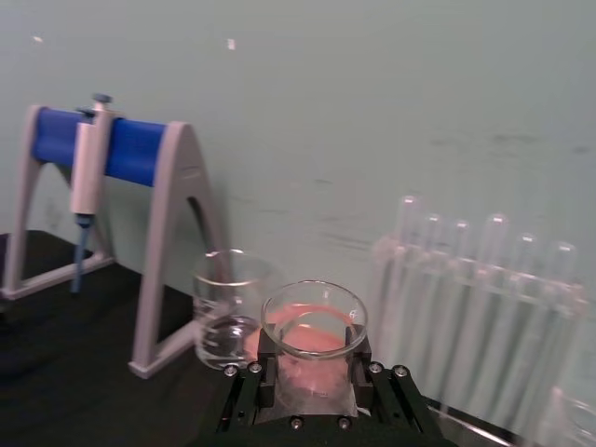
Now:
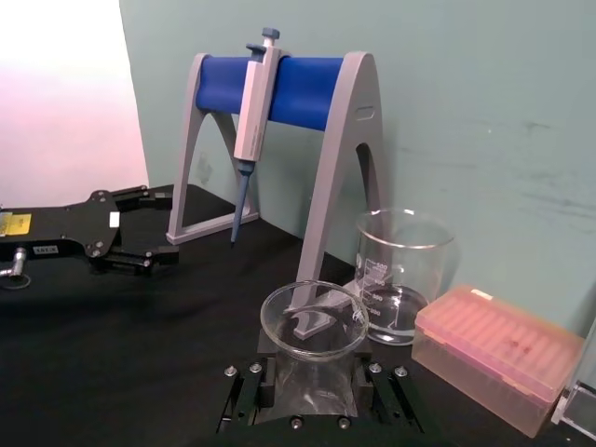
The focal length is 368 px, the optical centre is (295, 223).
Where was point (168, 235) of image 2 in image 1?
[3, 290]
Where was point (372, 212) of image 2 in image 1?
[208, 254]
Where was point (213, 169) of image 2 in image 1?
[63, 215]
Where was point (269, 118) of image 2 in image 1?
[106, 174]
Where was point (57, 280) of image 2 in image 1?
out of view
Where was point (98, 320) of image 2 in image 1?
out of view
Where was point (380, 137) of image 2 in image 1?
[208, 190]
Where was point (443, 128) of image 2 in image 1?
[262, 181]
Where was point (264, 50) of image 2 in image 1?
[94, 114]
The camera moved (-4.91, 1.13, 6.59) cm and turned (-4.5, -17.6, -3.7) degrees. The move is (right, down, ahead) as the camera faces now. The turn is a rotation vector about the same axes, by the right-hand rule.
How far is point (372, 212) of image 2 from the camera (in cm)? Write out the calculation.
In image 1: (208, 254)
Lens distortion: small
With the camera's turn undone = (208, 254) rotated by (4.5, 17.6, 3.7) degrees = (322, 223)
Disparity in x = 322 - 372 = -50 px
Pixels from centre = 322 - 295 = 27 px
Depth = (focal length × move right - pixels from centre × move ahead) / disparity = (368 × (-4.91) - 27 × 6.59) / (-50) = (-1806.88 - 177.93) / (-50) = -1984.81 / (-50) = 39.7 cm
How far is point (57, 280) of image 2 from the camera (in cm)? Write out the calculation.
In image 1: out of view, so can't triangulate
Depth by eye ≈ 46.6 cm
